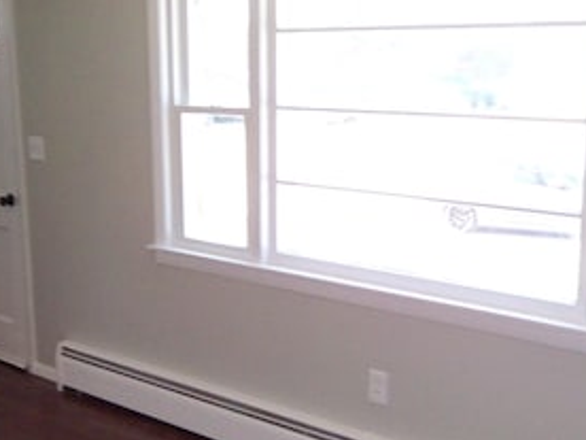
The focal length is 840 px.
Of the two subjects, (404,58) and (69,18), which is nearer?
(404,58)

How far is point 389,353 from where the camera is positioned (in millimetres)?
3197

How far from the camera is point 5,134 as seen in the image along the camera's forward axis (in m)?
4.54

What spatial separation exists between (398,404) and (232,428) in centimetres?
82

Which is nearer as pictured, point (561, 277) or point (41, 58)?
point (561, 277)

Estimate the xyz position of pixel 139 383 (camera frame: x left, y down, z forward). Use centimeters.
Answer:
(73, 78, 401)

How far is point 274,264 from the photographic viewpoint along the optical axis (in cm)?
355

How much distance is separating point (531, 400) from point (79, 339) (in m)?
2.43

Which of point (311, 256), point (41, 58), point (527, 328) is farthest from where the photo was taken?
point (41, 58)

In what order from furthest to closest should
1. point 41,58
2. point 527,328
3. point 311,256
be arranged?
point 41,58 > point 311,256 > point 527,328

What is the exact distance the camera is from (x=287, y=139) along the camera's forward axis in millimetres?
3514

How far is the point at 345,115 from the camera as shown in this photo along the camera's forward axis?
10.9 feet

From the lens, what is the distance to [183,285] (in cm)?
385

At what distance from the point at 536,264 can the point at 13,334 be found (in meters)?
3.05

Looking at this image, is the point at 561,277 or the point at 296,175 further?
the point at 296,175

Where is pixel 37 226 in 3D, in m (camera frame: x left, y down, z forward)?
(1.36, 0.03, 4.47)

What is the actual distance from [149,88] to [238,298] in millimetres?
1035

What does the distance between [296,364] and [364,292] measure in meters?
0.49

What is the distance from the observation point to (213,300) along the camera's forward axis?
375 cm

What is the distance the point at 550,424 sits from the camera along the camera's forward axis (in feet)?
9.26

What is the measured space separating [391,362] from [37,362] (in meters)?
2.29

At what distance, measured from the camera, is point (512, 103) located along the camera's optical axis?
9.46 feet

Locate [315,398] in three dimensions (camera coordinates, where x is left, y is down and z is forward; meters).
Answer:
(-0.09, 0.73, 3.44)
